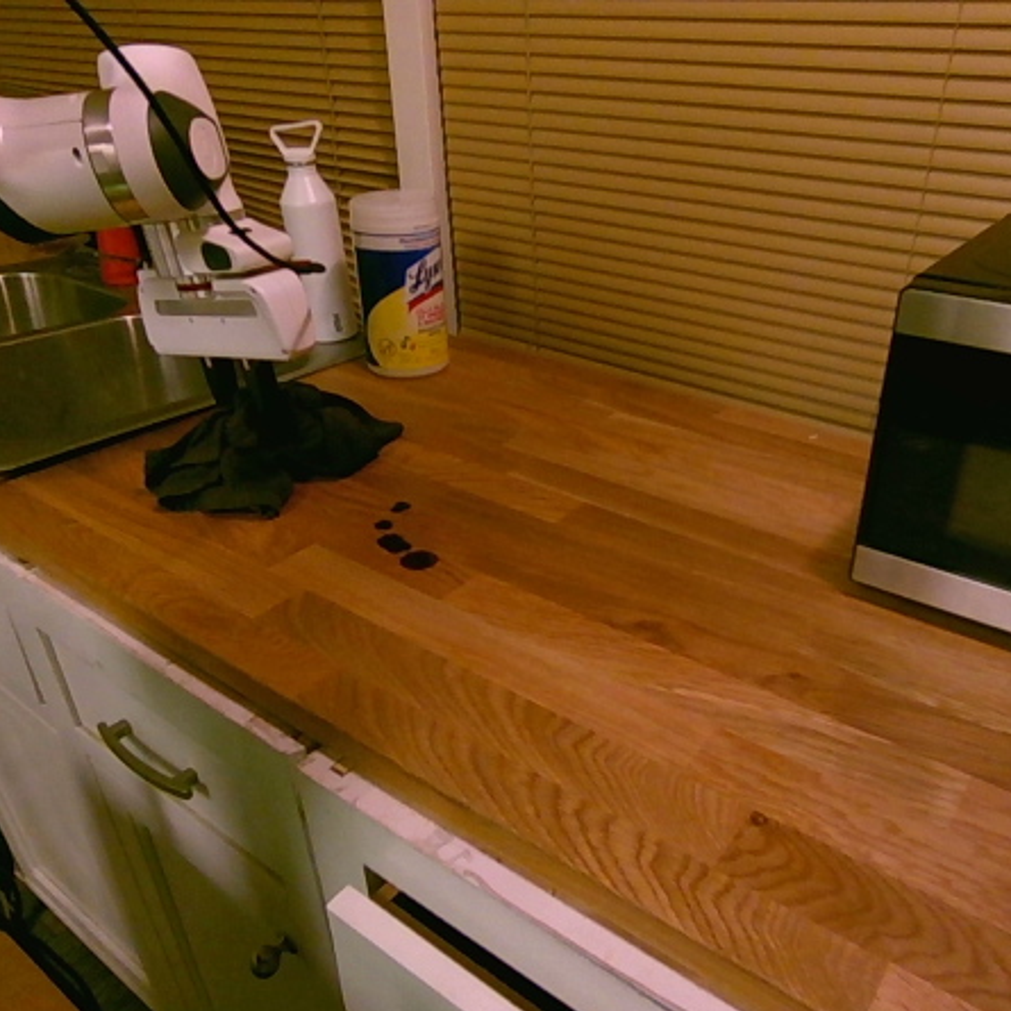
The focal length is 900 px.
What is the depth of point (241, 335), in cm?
79.8
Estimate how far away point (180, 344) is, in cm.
85.1
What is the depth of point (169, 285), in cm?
82.1
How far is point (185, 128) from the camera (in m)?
0.66
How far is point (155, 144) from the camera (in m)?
0.65
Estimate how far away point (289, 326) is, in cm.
77.3
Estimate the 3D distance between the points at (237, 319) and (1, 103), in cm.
22.0
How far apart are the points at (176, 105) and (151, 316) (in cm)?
25.0
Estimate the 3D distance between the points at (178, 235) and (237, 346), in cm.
10.2
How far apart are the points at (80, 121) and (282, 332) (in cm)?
20.3
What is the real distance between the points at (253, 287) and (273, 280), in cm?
1.9
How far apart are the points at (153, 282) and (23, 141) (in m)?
0.20
